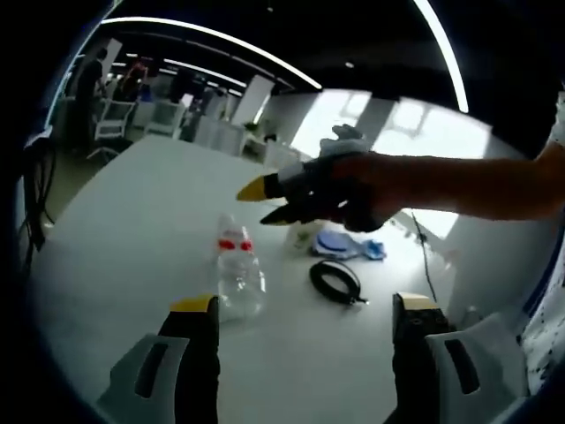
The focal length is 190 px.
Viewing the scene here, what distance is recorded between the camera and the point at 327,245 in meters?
0.47

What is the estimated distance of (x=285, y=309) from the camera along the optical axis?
23.9 centimetres

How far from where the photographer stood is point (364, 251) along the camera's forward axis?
54.9cm

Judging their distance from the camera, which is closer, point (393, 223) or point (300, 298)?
point (300, 298)

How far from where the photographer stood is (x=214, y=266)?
0.25 meters

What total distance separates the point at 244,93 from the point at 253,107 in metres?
0.55

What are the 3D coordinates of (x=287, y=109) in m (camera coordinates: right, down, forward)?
(-0.397, -3.236, 4.958)

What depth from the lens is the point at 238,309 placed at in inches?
7.26

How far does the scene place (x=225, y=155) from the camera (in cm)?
91.3

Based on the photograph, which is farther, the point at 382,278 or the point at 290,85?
the point at 290,85

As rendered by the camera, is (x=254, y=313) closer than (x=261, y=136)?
Yes

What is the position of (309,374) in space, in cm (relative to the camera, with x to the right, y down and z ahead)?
(1.0, 17.5, 15.7)

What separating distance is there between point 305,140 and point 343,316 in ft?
14.54

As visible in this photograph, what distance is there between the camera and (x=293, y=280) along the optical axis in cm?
30.6

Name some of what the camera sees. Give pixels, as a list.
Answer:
- white table (132, 221)

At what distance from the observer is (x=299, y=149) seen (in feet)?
14.16

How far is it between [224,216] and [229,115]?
6025 mm

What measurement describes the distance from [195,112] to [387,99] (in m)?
3.21
